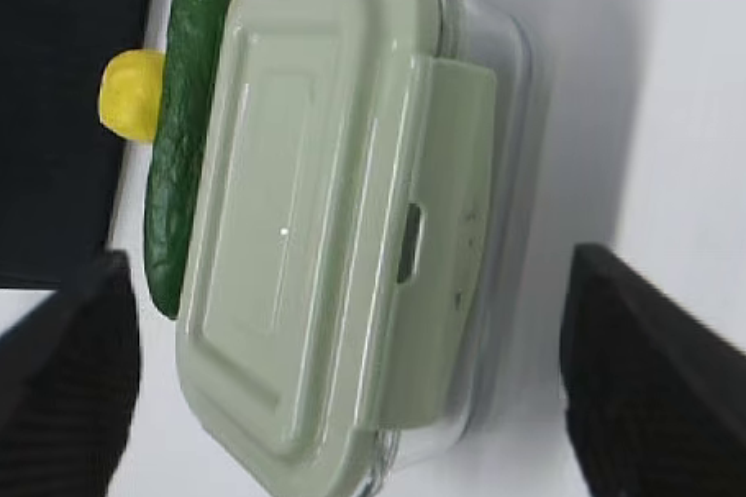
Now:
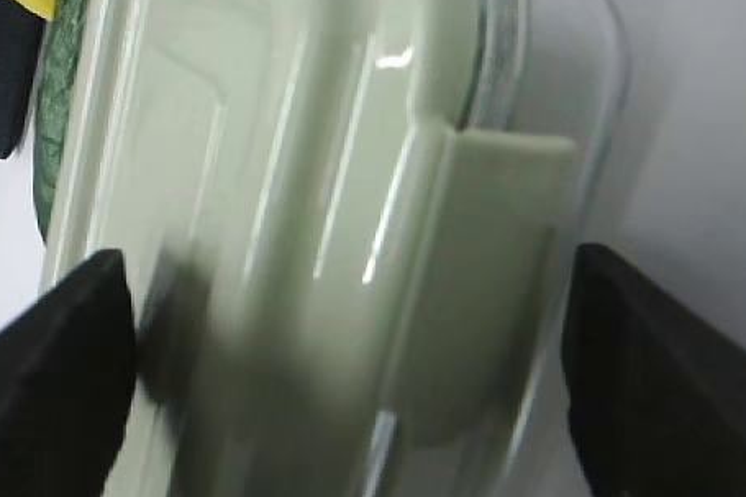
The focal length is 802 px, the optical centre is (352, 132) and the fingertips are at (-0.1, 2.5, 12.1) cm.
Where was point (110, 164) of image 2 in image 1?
[238, 135]
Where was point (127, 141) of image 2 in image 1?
[250, 124]
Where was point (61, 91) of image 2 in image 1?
[167, 169]
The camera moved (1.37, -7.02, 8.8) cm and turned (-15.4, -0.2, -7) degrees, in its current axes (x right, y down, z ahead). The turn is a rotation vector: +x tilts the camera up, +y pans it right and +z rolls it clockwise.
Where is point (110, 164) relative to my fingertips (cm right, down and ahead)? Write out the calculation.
Match in image 1: (238, 135)
Lens distortion: small
Corrected for the turn = (238, 135) rotated by (15.4, 0.2, 7) degrees = (251, -100)
Disparity in y = -100 - 164 = -264 px
Pixels from centre = -100 - 132 = -232 px
Depth = (focal length * move down - pixels from centre * move ahead) / disparity = (802 * (-7.02) - (-232) * 8.8) / (-264) = (-5630.04 - (-2041.6)) / (-264) = -3588.44 / (-264) = 13.6 cm
Right of the camera = (x - centre x) * depth / focal length = (110 - 352) * 13.6 / 802 = -4.1 cm
Down from the camera = (y - centre y) * depth / focal length = (164 - 132) * 13.6 / 802 = 0.5 cm
Offset = (right, down, depth) - fingertips = (-4.1, 0.5, 13.6) - (-0.1, 2.5, 12.1) = (-4.0, -2.0, 1.5) cm
Would closing now pinch that exact spot? no
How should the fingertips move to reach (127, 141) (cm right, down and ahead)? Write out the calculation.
Match in image 1: (250, 124)
Lens distortion: small
Corrected for the turn = (250, 124) rotated by (15.4, 0.2, 7) degrees = (264, -110)
Disparity in y = -110 - 141 = -251 px
Pixels from centre = -110 - 132 = -242 px
Depth = (focal length * move down - pixels from centre * move ahead) / disparity = (802 * (-7.02) - (-242) * 8.8) / (-251) = (-5630.04 - (-2129.6)) / (-251) = -3500.44 / (-251) = 13.9 cm
Right of the camera = (x - centre x) * depth / focal length = (127 - 352) * 13.9 / 802 = -3.9 cm
Down from the camera = (y - centre y) * depth / focal length = (141 - 132) * 13.9 / 802 = 0.2 cm
Offset = (right, down, depth) - fingertips = (-3.9, 0.2, 13.9) - (-0.1, 2.5, 12.1) = (-3.8, -2.3, 1.8) cm
Would closing now pinch that exact spot? no
